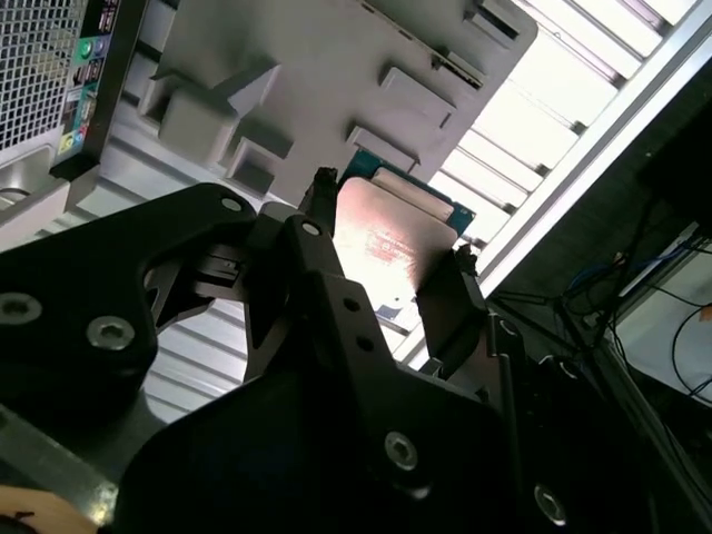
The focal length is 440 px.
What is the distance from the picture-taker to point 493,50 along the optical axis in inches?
11.93

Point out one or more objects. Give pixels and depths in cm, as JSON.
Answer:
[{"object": "cpu", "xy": [393, 229], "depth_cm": 14.5}]

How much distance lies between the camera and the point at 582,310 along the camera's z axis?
4.397 feet

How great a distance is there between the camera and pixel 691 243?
40.81 inches

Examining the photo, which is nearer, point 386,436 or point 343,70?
point 386,436

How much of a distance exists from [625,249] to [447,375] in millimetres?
1444

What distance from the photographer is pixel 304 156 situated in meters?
0.349

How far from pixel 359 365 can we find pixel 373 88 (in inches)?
11.31

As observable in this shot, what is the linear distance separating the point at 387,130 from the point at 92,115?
21.8 centimetres

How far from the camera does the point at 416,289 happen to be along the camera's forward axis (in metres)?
0.156

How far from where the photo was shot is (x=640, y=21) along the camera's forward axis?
0.297m

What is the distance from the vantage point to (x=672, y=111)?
111.9cm

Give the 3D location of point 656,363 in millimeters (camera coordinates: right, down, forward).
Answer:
(965, 313, 1392)

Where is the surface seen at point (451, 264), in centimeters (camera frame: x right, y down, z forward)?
(3.2, 0.0, 14.5)

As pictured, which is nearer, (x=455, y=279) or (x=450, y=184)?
(x=455, y=279)

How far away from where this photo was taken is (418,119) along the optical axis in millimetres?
328

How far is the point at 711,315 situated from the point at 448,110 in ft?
4.564

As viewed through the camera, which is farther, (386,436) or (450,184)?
(450,184)
